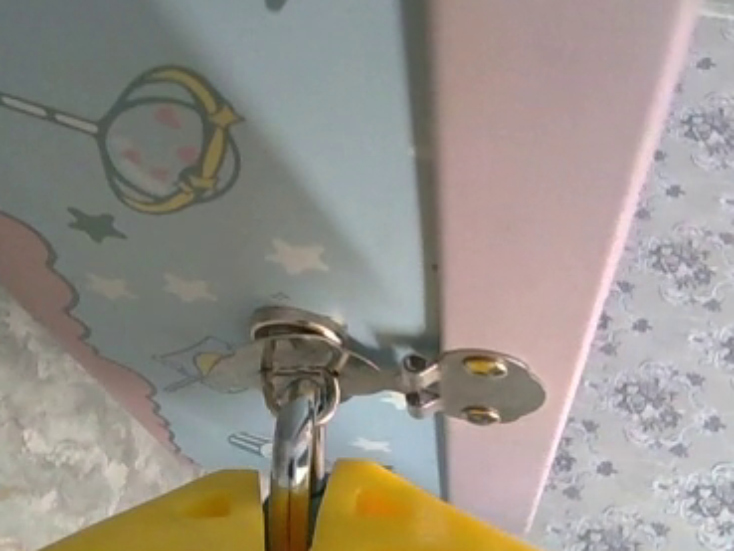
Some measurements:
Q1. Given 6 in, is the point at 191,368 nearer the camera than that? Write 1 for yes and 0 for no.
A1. 1

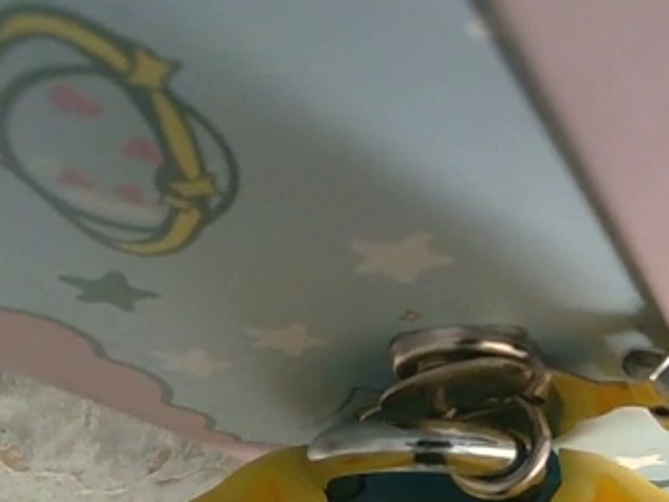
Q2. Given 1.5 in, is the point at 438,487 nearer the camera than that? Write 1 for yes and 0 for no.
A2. 0

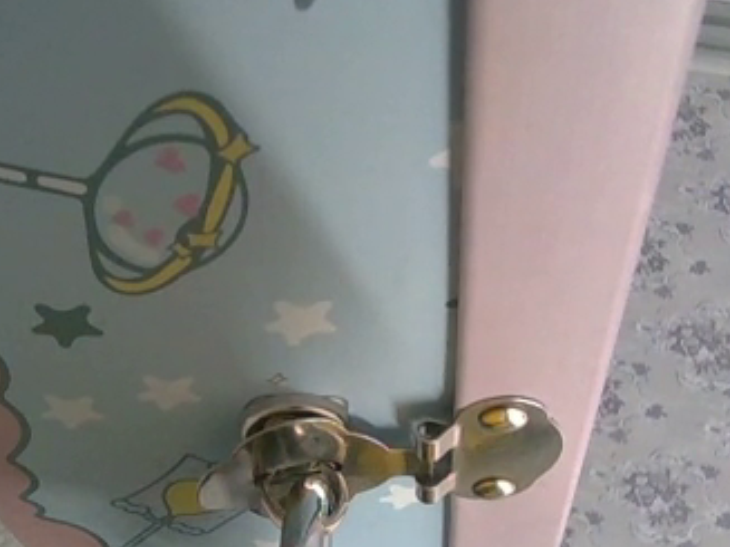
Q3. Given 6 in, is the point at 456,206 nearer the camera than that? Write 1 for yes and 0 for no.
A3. 1

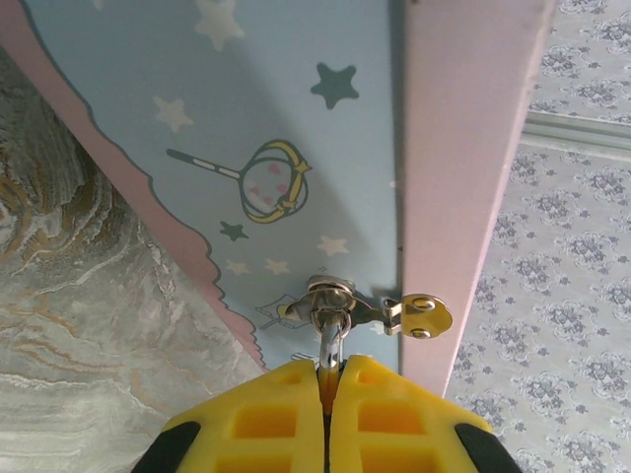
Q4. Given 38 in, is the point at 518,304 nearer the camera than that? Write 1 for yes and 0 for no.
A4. 1

